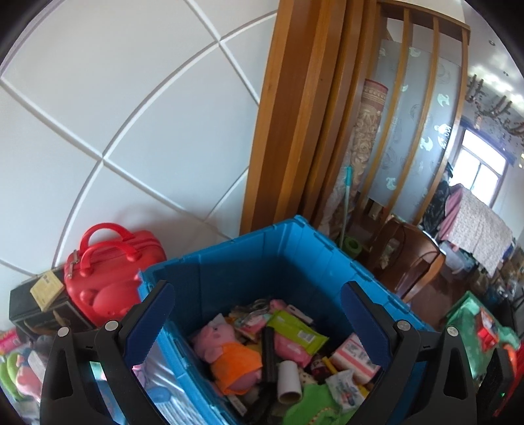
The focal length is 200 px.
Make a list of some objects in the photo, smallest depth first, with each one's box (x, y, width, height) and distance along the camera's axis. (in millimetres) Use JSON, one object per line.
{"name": "white cardboard tube", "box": [277, 360, 25, 45], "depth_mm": 279}
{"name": "pink plush pig", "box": [194, 324, 68, 71], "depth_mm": 320}
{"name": "red handbag", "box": [64, 223, 102, 104], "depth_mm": 350}
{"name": "pink white box", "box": [330, 333, 50, 51], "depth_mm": 354}
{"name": "green wipes package", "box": [267, 311, 61, 44], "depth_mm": 446}
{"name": "blue plastic bin", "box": [140, 216, 290, 209], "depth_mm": 564}
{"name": "wooden chair", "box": [366, 217, 79, 85], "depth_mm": 847}

